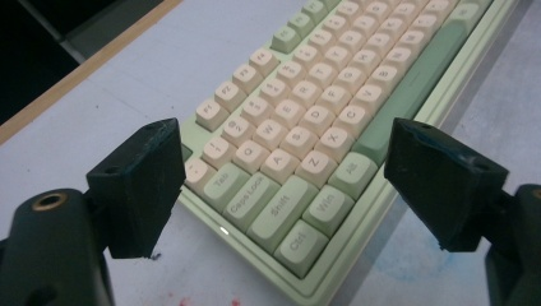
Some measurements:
[request] What's the camera's distance to the keyboard at (356, 82)? (Unit: mm) Tell me briefly.
[reply] In this image, the depth of the keyboard at (356, 82) is roughly 177 mm.
[request] How far from the camera would you say the spot at pixel (249, 268) is? (Unit: mm) Tell me briefly.
[reply] In camera coordinates, the spot at pixel (249, 268) has a depth of 159 mm.
[request] How much is the distance from the spot at pixel (278, 29) to the keyboard at (356, 82)? (Unit: mm) Tell me briefly.
[reply] The straight-line distance between the spot at pixel (278, 29) and the keyboard at (356, 82) is 80 mm.
[request] If I'm looking through this camera, how far away is the spot at pixel (361, 293)? (Unit: mm) Tell me briefly.
[reply] The spot at pixel (361, 293) sits 136 mm from the camera.
[request] The spot at pixel (476, 233) further away than the spot at pixel (278, 29)? Reply YES or NO.
[reply] NO
[request] I'd like the distance from the camera to the spot at pixel (380, 157). (Unit: mm) Tell me briefly.
[reply] Measured from the camera, the spot at pixel (380, 157) is 148 mm away.
[request] Depth to the spot at pixel (380, 134), please. (Unit: mm) Tell me briefly.
[reply] In this image, the depth of the spot at pixel (380, 134) is roughly 151 mm.
[request] Compute the depth of the spot at pixel (184, 119) in camera coordinates. (Unit: mm) Tell me briefly.
[reply] The distance from the camera to the spot at pixel (184, 119) is 250 mm.
